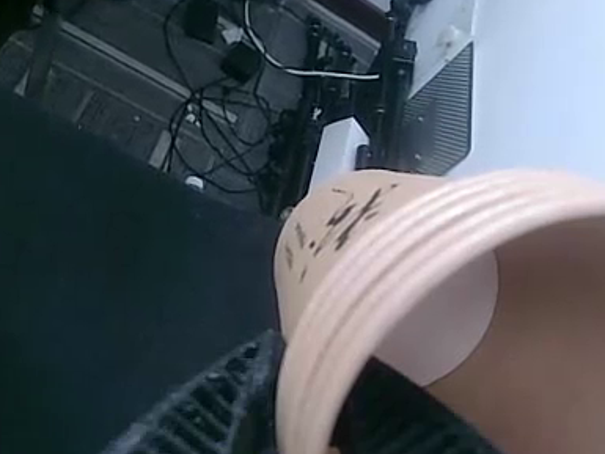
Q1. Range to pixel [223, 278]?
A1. Approx. 38.4 centimeters

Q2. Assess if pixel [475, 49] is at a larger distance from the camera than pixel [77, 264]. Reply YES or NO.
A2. YES

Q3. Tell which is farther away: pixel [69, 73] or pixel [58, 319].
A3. Pixel [69, 73]

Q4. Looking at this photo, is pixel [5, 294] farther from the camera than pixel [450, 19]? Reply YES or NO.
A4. NO

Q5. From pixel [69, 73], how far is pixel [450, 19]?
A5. Approx. 74.0 centimeters

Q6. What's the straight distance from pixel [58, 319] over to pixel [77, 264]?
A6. Approx. 3.0 centimeters

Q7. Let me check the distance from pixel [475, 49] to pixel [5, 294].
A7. Approx. 114.7 centimeters

